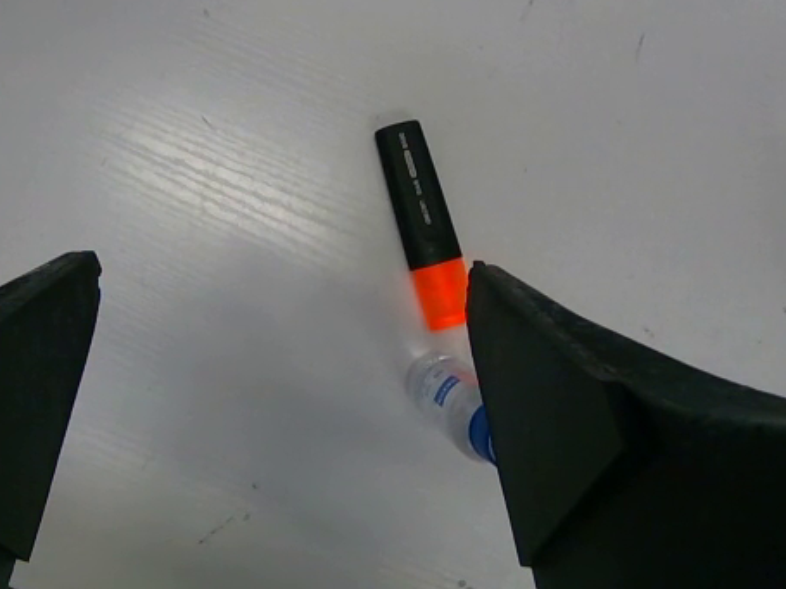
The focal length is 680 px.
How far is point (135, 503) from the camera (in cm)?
32.8
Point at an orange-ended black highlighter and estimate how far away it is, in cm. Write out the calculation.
Location: (431, 242)
Opposite edges: (395, 125), (454, 326)
Size in the image = √((454 - 395)² + (326 - 125)²) = 209 px
Real size ≈ 10.2 cm
Depth = focal length × real size / size in the image = 680 × 10.2 / 209 = 33.2 cm
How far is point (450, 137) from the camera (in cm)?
35.1
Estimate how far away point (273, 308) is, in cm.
33.9
